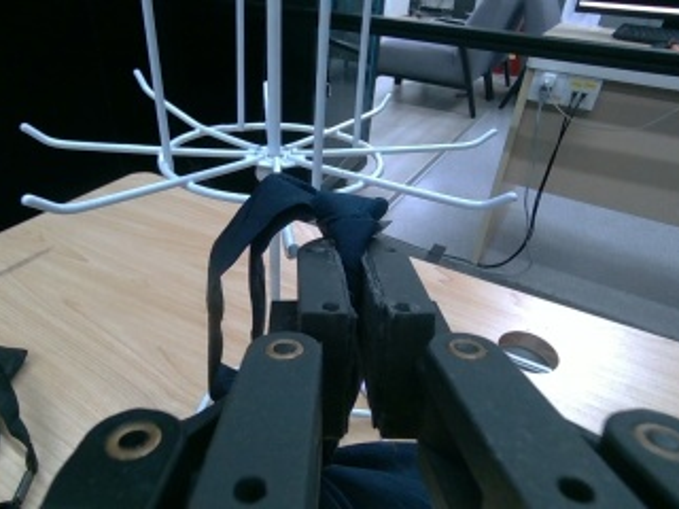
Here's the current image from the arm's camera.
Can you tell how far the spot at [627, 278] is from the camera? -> About 5.5 ft from the camera.
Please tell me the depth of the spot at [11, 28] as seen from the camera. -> Somewhere near 3.2 ft.
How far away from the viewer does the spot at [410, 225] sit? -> About 6.1 ft.
